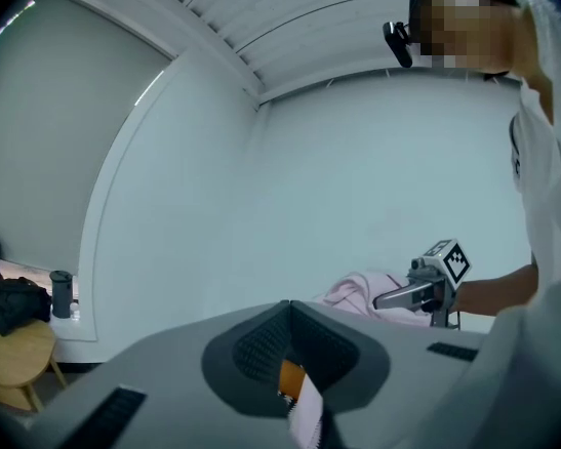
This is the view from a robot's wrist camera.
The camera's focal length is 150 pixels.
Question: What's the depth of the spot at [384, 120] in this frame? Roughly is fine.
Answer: roughly 0.8 meters

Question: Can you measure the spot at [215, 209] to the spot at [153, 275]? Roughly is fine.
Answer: roughly 0.7 meters

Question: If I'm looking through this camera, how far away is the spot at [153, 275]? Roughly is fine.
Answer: roughly 0.8 meters

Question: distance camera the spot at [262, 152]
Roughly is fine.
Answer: roughly 1.4 meters

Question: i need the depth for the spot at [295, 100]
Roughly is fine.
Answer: roughly 1.3 meters

